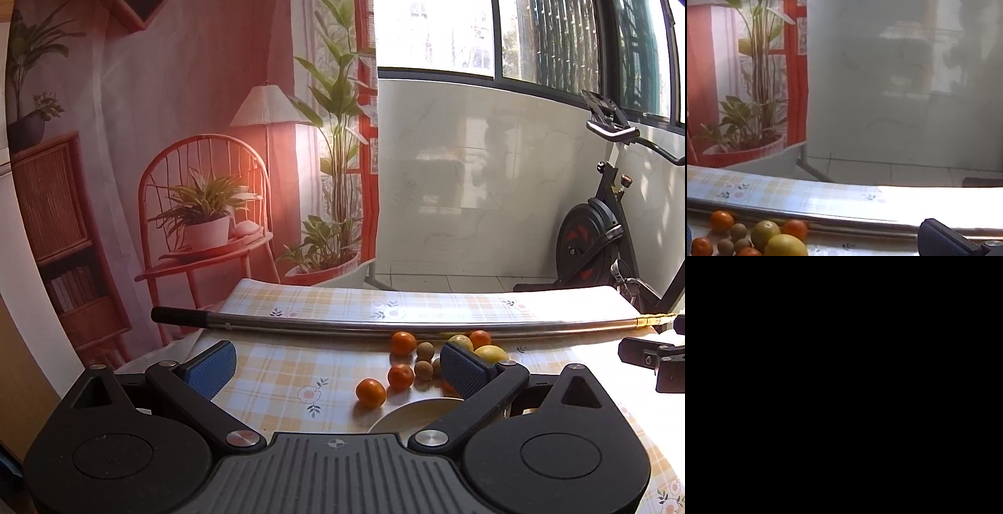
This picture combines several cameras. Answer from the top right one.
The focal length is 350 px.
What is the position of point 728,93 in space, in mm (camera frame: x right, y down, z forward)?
(-408, -123, 1175)

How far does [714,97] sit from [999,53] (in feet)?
4.019

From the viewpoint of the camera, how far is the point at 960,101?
1.573m

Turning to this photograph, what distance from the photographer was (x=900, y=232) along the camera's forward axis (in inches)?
20.87

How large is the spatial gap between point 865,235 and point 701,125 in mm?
830

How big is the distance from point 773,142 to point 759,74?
0.284 metres

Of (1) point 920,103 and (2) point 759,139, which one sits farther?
(1) point 920,103

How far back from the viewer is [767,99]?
128.4 centimetres

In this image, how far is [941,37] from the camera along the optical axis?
4.806 ft

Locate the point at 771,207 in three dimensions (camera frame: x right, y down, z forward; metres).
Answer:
(-0.130, 0.141, 0.598)

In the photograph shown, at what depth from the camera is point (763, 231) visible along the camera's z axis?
487 millimetres

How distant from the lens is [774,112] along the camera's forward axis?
131.9 cm

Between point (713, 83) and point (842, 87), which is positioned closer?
point (713, 83)

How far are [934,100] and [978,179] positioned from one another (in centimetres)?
43.0

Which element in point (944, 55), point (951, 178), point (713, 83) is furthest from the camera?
point (951, 178)

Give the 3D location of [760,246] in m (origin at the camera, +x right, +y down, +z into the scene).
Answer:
(-0.122, 0.176, 0.483)

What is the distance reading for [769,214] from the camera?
543 mm

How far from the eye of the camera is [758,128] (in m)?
1.293

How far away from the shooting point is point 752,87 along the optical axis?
1.230m

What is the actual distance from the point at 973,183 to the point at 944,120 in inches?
12.81

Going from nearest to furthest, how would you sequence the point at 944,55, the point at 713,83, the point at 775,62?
the point at 713,83
the point at 775,62
the point at 944,55

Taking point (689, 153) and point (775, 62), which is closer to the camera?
point (689, 153)

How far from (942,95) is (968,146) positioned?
29.8cm
